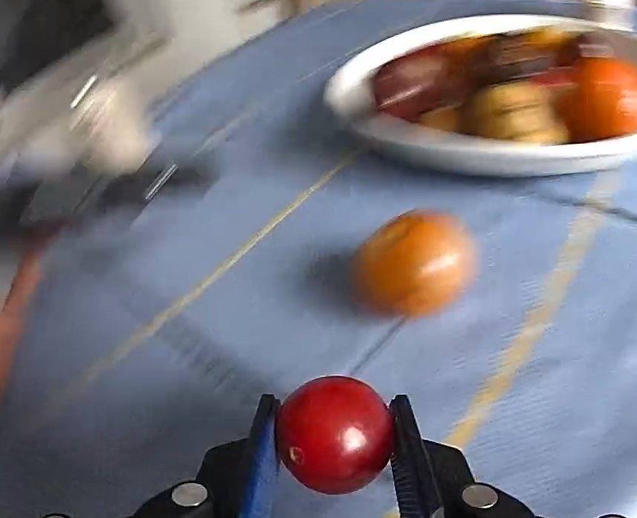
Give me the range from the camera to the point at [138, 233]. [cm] Maybe 31.9 cm.
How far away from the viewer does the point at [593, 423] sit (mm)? 131 mm.
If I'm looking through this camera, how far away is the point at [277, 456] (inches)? The depth is 4.2 in.
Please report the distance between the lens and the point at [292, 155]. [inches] About 13.0 in.
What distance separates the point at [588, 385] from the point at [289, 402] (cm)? 11.0 cm or so.
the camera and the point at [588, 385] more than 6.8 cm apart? yes
